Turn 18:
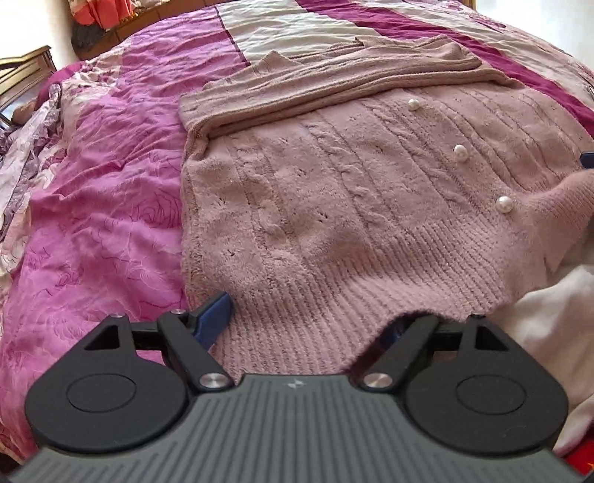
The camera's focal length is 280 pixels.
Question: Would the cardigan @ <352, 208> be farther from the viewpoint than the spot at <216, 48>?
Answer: No.

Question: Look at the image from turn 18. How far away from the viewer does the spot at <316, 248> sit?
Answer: About 16.8 cm.

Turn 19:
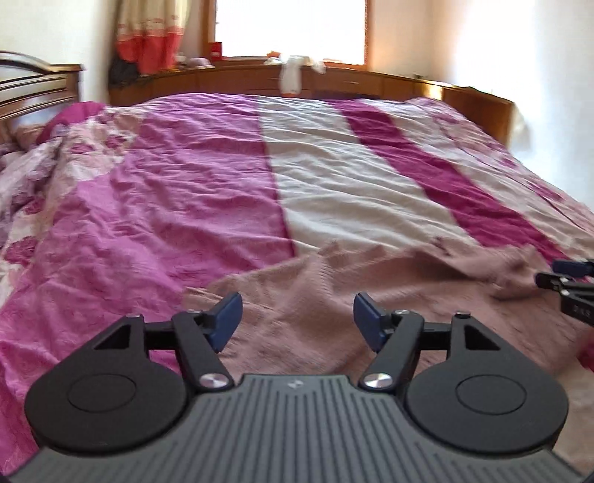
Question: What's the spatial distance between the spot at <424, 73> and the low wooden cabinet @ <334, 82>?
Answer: About 118.0 cm.

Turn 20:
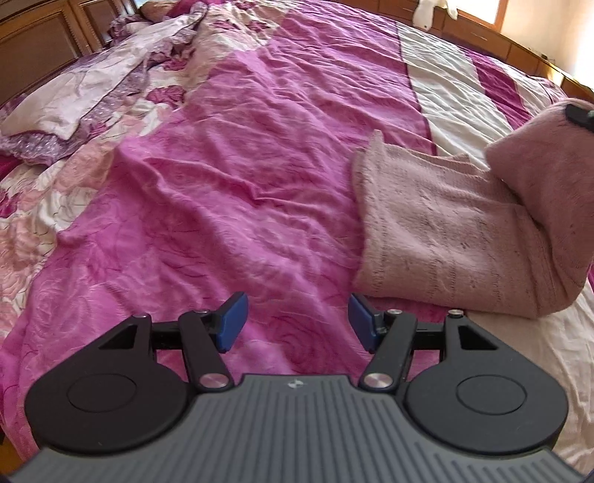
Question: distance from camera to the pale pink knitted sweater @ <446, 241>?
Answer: About 24.2 cm.

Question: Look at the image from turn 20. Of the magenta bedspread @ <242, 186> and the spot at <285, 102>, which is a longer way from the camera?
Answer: The spot at <285, 102>.

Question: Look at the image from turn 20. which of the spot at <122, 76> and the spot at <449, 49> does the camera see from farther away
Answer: The spot at <449, 49>.

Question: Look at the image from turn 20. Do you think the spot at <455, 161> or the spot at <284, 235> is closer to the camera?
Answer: The spot at <284, 235>.

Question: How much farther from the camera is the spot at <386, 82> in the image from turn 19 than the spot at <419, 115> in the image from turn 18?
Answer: 179.7 cm.

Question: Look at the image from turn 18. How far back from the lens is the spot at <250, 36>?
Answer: About 59.7 cm.

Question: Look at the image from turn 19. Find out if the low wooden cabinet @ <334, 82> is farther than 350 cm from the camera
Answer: No.

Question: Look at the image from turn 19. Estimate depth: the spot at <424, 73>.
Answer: About 233.2 cm.

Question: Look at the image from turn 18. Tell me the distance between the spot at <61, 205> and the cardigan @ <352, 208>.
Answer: About 37.0 cm.

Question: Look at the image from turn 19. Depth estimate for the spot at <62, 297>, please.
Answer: About 23.3 cm.

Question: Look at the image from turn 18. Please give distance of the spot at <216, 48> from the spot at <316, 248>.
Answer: About 71.7 cm.

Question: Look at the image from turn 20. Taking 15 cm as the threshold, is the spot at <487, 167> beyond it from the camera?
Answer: Yes.

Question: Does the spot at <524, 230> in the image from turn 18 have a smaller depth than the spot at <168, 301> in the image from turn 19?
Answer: Yes.

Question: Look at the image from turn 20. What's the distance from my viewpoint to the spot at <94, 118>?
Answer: About 36.9 cm.

